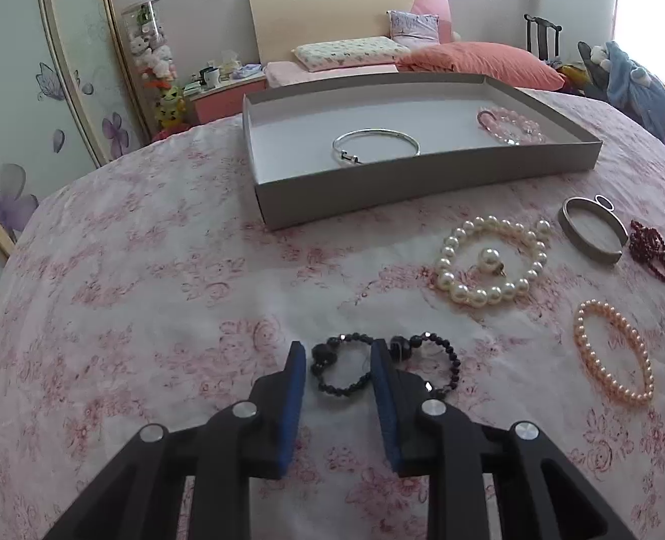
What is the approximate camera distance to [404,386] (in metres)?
0.083

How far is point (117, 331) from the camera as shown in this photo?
148 millimetres

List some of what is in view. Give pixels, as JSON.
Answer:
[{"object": "white pearl bracelet", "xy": [494, 261]}, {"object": "peach pearl bracelet", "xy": [616, 352]}, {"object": "black bead bracelet", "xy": [400, 349]}]

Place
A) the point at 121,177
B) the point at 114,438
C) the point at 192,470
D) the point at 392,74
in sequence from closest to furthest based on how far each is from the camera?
1. the point at 192,470
2. the point at 114,438
3. the point at 121,177
4. the point at 392,74

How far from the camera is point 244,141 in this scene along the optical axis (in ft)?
0.934

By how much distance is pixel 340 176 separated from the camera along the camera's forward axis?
0.171 metres

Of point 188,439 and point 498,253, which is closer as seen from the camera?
point 188,439

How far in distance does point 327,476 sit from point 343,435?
18 millimetres

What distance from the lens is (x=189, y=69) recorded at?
62.39 inches

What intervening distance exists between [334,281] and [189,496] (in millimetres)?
126

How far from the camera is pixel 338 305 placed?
0.494 feet

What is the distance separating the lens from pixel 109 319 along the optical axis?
0.154m

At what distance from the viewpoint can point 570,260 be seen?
157 mm

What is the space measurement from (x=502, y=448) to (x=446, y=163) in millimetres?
169

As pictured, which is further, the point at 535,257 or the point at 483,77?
the point at 483,77

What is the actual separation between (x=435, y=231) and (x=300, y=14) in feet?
7.004

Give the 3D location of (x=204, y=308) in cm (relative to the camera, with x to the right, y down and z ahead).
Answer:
(-6.8, 2.0, 15.5)

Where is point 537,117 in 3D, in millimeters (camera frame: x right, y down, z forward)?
(242, -184, 278)
